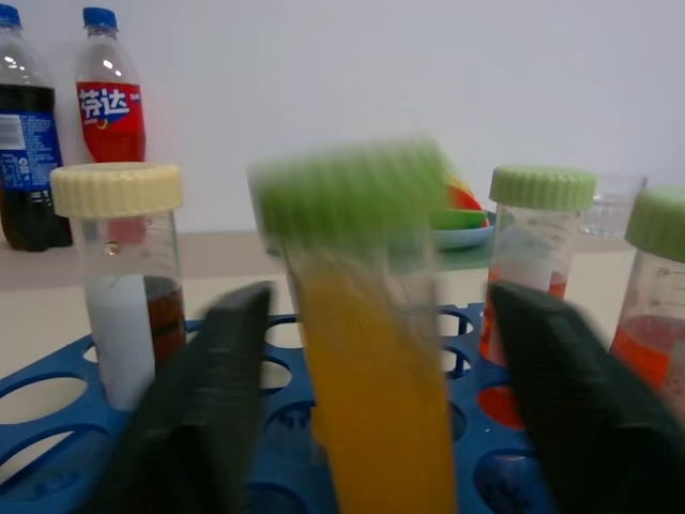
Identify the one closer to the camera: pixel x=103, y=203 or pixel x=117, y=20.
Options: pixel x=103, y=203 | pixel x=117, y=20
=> pixel x=103, y=203
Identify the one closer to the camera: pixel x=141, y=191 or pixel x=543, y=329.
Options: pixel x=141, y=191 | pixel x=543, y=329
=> pixel x=543, y=329
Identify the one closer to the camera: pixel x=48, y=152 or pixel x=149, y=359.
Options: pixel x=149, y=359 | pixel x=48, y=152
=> pixel x=149, y=359
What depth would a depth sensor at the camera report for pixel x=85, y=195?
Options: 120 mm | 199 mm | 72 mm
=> 120 mm
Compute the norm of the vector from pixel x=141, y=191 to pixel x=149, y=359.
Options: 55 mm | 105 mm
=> 55 mm
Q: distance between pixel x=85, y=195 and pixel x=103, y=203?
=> 5 mm
